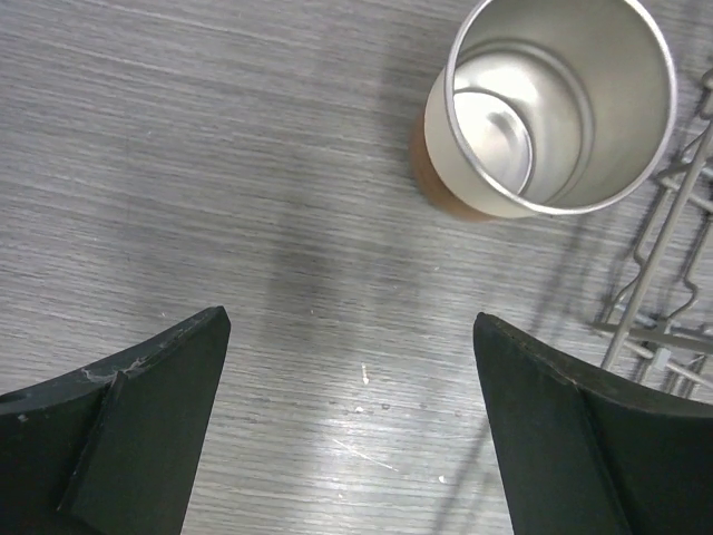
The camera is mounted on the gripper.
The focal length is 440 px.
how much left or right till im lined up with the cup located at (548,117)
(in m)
right 0.091

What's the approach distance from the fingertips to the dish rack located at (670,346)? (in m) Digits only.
0.032

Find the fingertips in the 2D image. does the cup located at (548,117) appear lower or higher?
higher

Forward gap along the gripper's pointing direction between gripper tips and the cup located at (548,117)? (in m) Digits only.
0.100

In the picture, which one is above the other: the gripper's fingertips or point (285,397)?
the gripper's fingertips

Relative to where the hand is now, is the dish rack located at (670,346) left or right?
right

